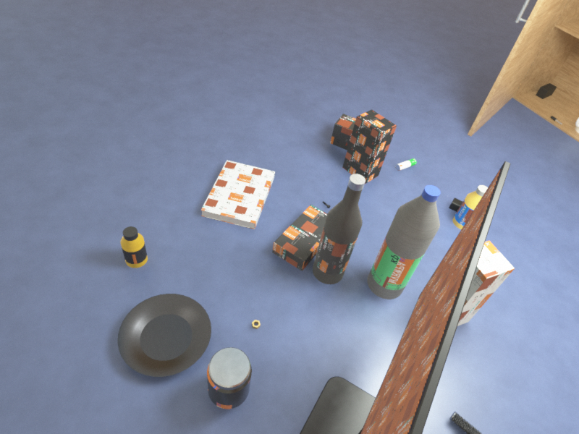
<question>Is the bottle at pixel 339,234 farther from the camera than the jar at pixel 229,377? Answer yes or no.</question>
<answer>Yes</answer>
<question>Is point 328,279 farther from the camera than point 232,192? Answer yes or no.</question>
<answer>No</answer>
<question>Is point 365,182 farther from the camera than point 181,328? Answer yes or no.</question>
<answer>Yes</answer>
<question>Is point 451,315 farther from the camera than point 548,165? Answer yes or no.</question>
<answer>No</answer>
